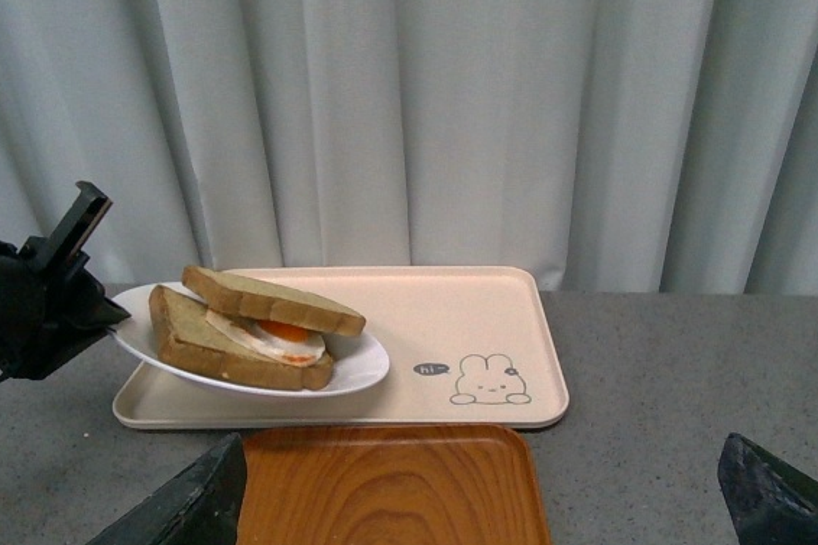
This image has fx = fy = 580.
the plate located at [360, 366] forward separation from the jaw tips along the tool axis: 33.7 cm.
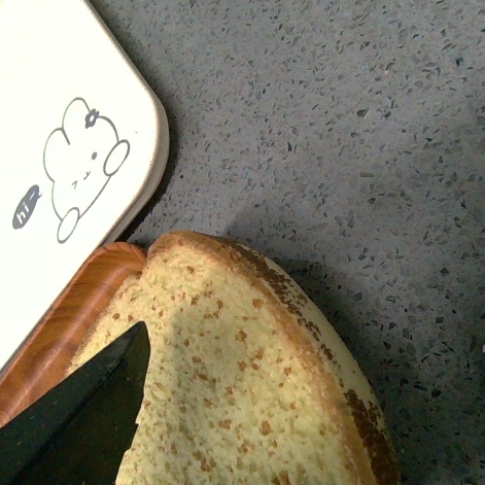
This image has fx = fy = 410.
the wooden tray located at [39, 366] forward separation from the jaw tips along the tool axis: 6.5 cm.
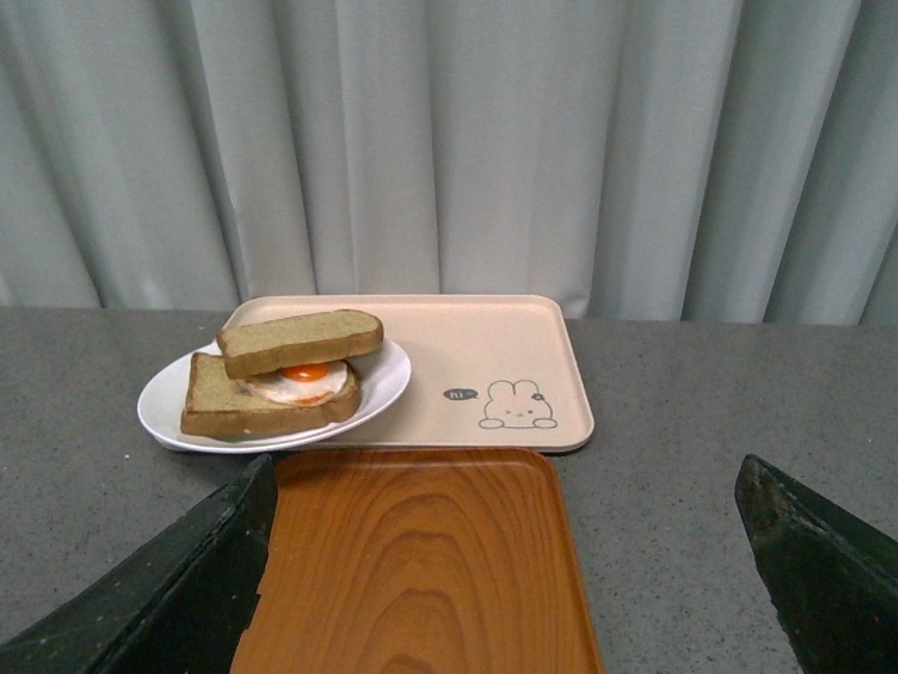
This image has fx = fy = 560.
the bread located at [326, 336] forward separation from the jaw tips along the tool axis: 33.2 cm.
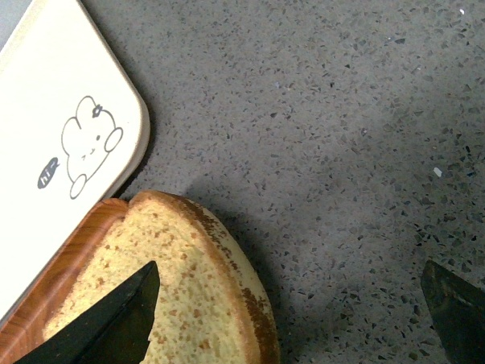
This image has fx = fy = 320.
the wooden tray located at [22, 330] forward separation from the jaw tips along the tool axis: 7.3 cm.
